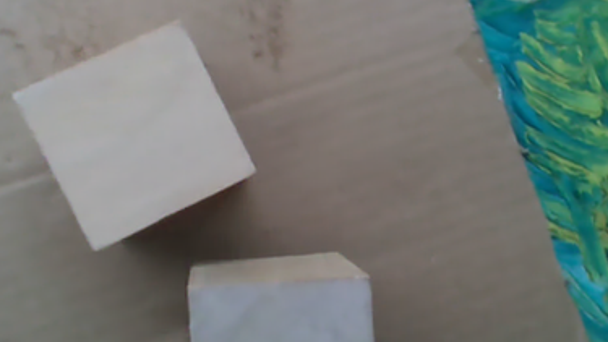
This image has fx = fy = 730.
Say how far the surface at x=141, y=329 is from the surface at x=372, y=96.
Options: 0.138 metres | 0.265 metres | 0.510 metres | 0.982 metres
0.138 metres
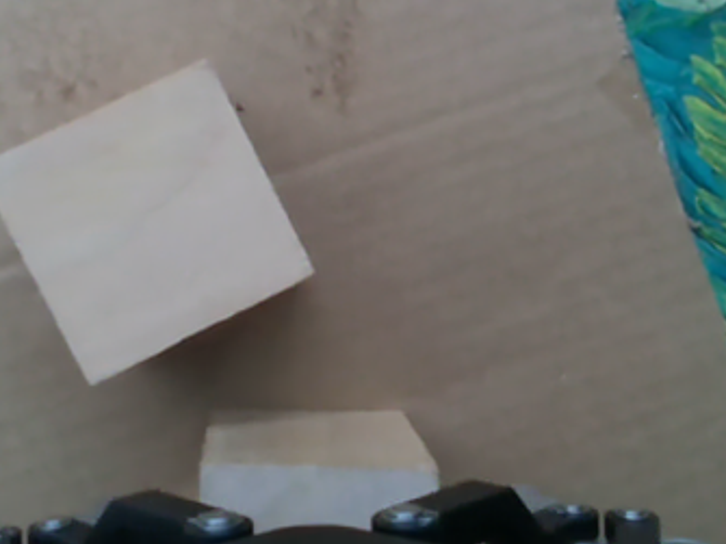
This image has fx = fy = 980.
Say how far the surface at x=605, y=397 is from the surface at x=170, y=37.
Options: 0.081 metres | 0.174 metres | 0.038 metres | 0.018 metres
0.174 metres
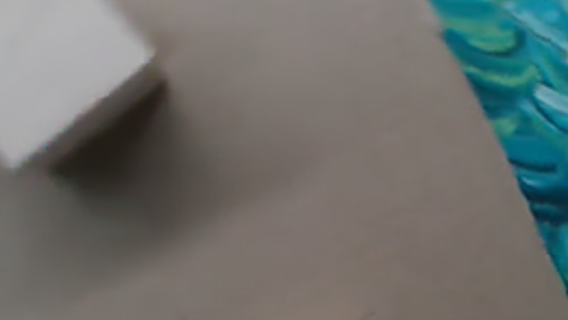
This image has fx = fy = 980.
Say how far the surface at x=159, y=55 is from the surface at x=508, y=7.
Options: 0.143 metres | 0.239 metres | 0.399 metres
0.143 metres
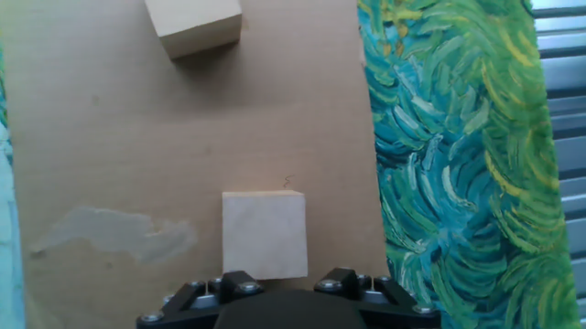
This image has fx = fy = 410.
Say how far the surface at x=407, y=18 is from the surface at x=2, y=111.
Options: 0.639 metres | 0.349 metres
0.349 metres
